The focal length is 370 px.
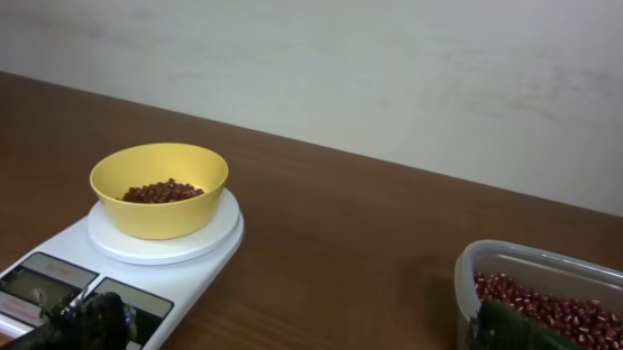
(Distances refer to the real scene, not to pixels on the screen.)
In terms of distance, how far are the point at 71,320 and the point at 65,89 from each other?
2.851ft

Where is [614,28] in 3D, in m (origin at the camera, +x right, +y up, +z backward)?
(0.383, 0.185, -0.469)

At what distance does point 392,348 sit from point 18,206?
419mm

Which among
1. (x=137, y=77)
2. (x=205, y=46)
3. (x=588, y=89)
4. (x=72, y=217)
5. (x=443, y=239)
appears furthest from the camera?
(x=137, y=77)

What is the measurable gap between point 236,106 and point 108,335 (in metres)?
0.62

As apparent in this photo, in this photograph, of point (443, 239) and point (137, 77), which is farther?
point (137, 77)

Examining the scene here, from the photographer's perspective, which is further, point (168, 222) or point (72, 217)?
point (72, 217)

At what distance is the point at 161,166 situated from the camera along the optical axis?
0.39m

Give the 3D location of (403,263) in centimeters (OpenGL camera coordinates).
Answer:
(9.9, -9.5, -39.4)

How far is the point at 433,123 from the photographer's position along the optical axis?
1.912 feet

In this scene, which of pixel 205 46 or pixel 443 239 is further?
pixel 205 46

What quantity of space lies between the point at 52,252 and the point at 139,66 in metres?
0.50

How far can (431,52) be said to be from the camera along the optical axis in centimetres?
54.2

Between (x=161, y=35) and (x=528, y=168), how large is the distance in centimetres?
66.6

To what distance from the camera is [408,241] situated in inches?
17.00

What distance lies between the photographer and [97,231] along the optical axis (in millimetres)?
321

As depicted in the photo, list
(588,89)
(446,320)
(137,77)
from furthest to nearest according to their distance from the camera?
(137,77) > (588,89) > (446,320)

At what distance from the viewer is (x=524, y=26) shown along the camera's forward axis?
496mm

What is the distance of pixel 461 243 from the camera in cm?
44.1

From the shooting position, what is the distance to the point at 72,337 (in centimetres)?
7.2

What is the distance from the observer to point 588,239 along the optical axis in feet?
1.59

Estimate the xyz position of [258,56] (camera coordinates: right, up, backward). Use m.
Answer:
(-0.090, 0.203, -0.625)

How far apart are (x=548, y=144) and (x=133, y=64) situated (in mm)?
741
